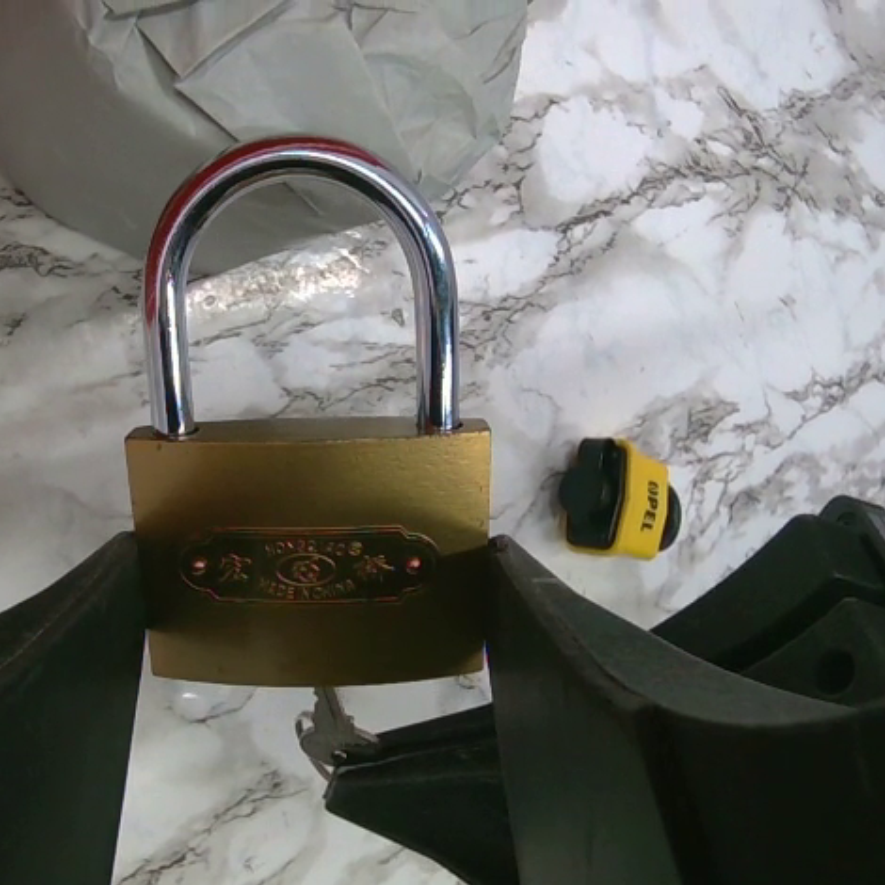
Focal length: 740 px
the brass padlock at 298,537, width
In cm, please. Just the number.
5.5
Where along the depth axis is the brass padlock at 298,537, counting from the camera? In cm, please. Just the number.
13.3
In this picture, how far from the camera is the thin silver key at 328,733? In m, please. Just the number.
0.174
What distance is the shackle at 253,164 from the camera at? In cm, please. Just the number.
12.3
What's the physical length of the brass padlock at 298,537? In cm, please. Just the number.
9.9
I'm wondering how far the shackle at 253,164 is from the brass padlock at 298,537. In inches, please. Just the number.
2.5
